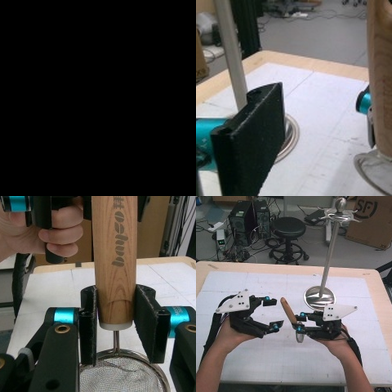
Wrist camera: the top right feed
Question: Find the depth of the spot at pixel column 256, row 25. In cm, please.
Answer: Roughly 144.5 centimeters.

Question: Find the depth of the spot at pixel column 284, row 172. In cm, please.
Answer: Roughly 36.1 centimeters.

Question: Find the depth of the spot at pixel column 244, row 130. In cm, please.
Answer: Roughly 7.8 centimeters.

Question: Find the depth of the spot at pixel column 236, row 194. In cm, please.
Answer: Roughly 7.6 centimeters.

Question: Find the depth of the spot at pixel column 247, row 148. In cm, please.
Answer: Roughly 7.9 centimeters.

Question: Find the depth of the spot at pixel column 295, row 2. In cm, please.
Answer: Roughly 365.6 centimeters.

